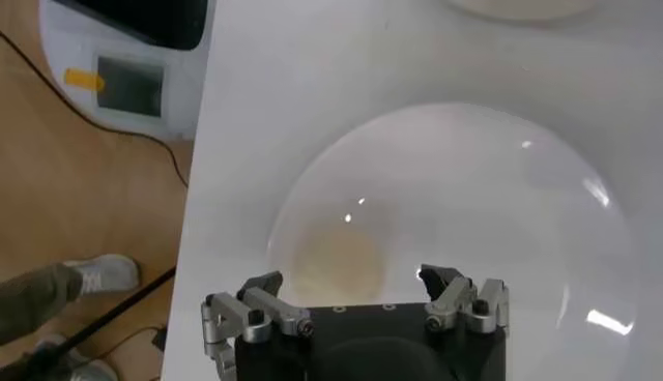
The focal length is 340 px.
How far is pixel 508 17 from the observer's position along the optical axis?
273 mm

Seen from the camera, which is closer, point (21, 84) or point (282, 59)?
point (282, 59)

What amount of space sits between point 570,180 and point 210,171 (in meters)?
0.305

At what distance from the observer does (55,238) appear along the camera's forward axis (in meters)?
1.020

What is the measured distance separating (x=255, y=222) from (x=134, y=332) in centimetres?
99.7

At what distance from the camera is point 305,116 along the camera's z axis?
0.293 m

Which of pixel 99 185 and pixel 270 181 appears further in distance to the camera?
pixel 99 185

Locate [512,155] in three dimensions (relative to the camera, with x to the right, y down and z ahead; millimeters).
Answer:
(148, -34, 283)

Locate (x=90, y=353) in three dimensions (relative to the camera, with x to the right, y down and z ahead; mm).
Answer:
(-752, 483, 1041)

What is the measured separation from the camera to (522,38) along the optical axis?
0.287m

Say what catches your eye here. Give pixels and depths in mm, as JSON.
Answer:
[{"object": "plate", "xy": [487, 196], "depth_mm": 285}, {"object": "pale bun", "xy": [337, 261], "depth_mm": 289}]

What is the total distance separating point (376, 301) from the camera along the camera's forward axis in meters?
0.290

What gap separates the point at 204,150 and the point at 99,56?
2.372 feet

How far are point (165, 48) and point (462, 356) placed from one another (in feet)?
2.942

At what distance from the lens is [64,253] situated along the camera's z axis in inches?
40.20

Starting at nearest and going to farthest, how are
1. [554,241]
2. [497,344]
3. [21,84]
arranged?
[497,344] < [554,241] < [21,84]

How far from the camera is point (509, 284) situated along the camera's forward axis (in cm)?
28.7

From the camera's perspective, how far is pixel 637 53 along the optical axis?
28.8cm
